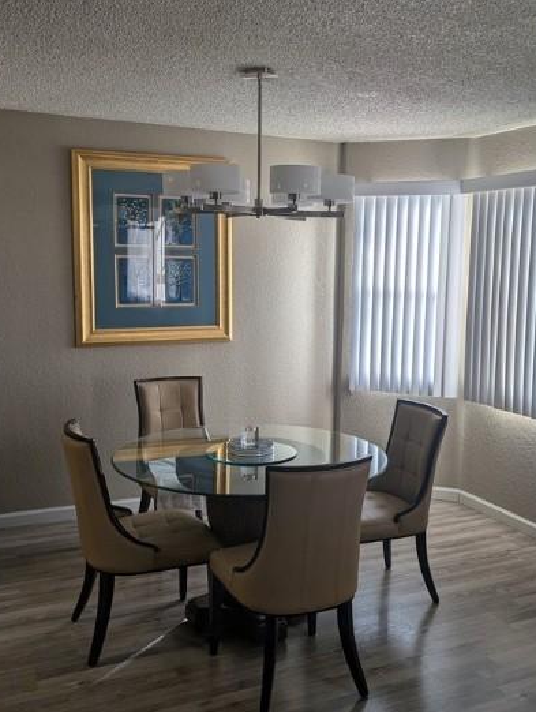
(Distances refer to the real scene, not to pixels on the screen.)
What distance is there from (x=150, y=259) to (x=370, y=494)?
2072 mm

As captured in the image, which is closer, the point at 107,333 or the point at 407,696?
the point at 407,696

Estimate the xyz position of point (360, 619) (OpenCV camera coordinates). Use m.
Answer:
(0.43, 1.23, 3.42)

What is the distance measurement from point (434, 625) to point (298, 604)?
0.98m

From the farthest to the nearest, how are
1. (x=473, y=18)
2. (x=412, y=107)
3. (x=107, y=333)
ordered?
(x=107, y=333), (x=412, y=107), (x=473, y=18)

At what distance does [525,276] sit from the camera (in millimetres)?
4376

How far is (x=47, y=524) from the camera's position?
4669 mm

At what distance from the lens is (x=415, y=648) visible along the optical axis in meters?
3.16

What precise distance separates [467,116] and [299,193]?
169 centimetres

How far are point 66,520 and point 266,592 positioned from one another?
7.90 ft

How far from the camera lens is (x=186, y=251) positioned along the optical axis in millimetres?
4841

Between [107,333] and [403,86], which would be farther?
[107,333]

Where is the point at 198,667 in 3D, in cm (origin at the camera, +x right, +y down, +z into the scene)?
(-28, 127, 304)

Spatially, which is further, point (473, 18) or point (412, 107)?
point (412, 107)

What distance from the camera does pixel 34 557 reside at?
4172 millimetres

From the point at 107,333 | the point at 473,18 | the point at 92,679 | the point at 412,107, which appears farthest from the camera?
the point at 107,333

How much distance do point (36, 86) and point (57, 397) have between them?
6.07ft

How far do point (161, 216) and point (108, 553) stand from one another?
7.83 feet

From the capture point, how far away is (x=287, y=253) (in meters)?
5.13

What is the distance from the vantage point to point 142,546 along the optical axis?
10.0 feet

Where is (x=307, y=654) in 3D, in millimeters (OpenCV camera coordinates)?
(171, 1267, 3151)

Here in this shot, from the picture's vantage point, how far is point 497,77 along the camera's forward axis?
10.6ft

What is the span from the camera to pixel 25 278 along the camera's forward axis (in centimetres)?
448
